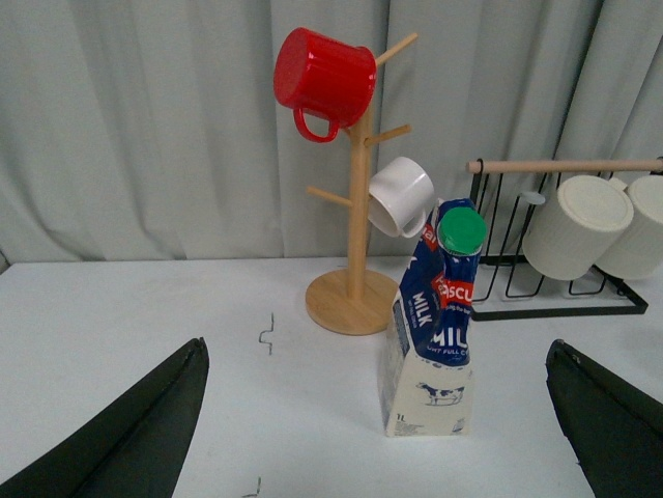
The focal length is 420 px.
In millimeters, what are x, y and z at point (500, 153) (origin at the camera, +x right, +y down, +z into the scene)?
(219, -132, 532)

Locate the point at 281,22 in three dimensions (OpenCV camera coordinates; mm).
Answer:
(-51, -236, 417)

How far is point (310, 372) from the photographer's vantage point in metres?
0.429

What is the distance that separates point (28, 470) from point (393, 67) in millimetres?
461

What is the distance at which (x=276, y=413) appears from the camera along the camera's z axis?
38.6 cm

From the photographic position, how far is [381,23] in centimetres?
43.2

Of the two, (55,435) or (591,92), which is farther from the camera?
(591,92)

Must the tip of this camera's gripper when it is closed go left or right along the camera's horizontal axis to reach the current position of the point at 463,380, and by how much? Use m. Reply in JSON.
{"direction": "right", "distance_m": 0.088}

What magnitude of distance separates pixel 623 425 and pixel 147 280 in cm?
58.6

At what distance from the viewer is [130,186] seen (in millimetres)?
520

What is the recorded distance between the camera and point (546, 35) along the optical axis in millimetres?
442

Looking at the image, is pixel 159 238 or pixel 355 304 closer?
pixel 355 304

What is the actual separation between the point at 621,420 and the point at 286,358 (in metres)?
0.392

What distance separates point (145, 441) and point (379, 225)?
0.435 meters

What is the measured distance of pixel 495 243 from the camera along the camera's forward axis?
593 mm

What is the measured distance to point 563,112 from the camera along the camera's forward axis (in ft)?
1.661

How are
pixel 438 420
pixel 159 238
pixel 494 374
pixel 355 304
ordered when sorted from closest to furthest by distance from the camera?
pixel 438 420 → pixel 494 374 → pixel 355 304 → pixel 159 238

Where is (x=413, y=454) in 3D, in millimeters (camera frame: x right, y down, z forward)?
(70, 169, 349)

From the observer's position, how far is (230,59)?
43.9 cm

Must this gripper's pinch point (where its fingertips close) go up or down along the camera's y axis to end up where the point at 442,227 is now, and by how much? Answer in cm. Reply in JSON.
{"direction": "up", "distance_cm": 3.9}

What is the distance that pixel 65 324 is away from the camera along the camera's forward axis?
494 mm

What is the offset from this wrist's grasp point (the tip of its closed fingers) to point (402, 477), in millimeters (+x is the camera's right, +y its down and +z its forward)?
(48, 158, 230)

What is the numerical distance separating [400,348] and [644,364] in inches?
12.00

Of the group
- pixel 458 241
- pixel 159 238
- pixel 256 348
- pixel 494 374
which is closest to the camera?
pixel 458 241

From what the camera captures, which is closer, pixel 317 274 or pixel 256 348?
pixel 256 348

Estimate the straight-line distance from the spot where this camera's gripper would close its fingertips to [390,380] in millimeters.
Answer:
280

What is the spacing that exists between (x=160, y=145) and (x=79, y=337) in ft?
0.791
